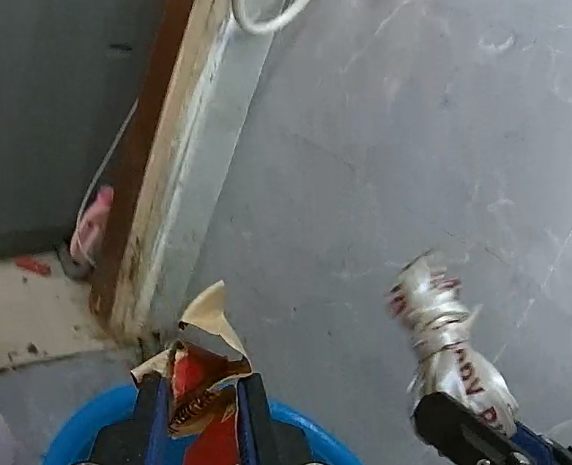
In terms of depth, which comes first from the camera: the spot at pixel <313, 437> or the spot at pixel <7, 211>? spot at pixel <313, 437>
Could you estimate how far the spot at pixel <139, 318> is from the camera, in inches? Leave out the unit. 37.1
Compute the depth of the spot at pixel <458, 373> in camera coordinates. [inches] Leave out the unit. 6.8
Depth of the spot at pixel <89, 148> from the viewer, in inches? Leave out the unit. 41.6
